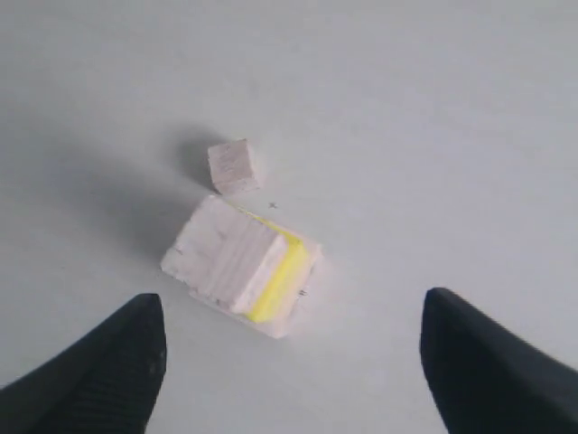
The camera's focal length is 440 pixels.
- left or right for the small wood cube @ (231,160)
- Left, I think.
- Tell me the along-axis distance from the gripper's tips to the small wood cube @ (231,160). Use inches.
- Around 12.0 inches to go.
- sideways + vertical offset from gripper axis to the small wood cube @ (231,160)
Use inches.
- The gripper should go 2.0 inches left and 1.6 inches down.
